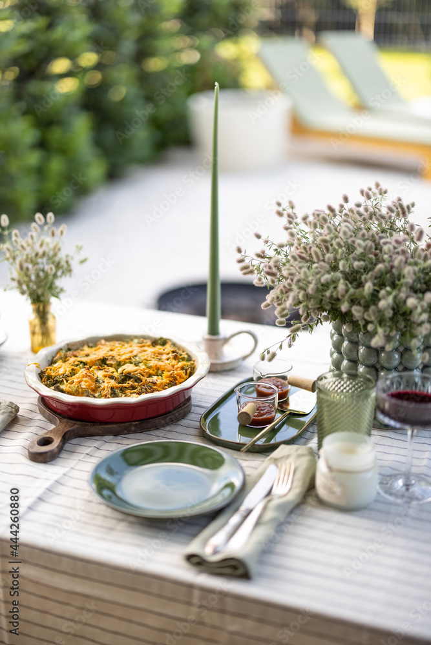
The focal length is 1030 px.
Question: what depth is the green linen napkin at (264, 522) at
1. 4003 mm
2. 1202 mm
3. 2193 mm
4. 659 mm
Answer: 2

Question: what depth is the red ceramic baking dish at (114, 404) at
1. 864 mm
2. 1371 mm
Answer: 2

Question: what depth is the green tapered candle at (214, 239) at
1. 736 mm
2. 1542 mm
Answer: 2

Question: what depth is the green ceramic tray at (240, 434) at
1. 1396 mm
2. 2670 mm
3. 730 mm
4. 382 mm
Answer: 1

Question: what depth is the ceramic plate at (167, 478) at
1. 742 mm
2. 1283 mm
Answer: 2

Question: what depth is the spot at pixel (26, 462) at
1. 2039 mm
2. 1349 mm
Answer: 2

